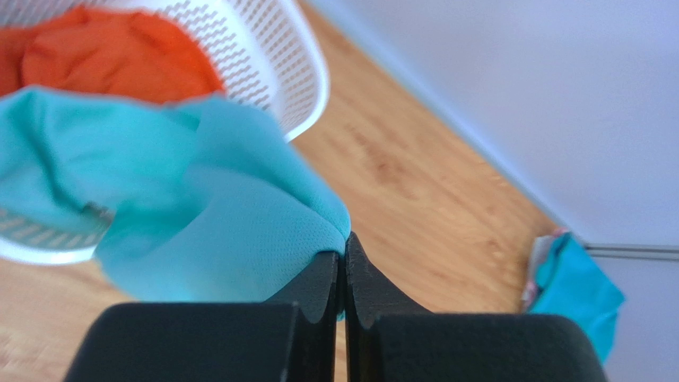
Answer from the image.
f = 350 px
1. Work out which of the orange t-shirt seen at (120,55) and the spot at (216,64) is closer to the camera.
orange t-shirt seen at (120,55)
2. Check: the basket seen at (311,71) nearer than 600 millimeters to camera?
Yes
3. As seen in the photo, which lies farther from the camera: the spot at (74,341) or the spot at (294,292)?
spot at (74,341)
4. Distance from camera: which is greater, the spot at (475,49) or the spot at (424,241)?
spot at (424,241)
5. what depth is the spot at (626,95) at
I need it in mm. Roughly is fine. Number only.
481
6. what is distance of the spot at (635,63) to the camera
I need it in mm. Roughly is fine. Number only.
436
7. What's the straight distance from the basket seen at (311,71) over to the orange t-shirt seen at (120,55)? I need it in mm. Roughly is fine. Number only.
207
